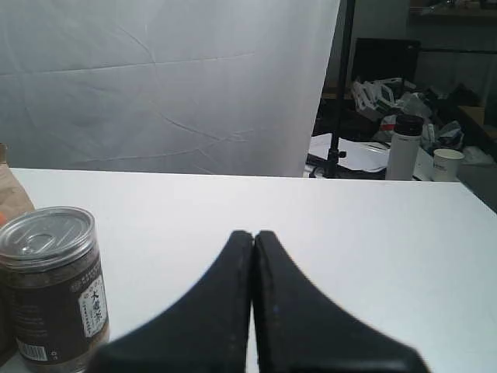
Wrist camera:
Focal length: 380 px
> Please estimate the fingertips' distance from the silver lid at pixel [48, 235]. Give it in cm. Format: JSON
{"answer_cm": 23}
> Forward distance along the approach axis, fingertips to the pouch at pixel [12, 198]? Give it in cm. Format: JSON
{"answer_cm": 22}
> State the lateral offset of the pouch at pixel [12, 198] with respect to the gripper tips. Give it in cm. Format: JSON Use signs: + is left.
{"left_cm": 21}
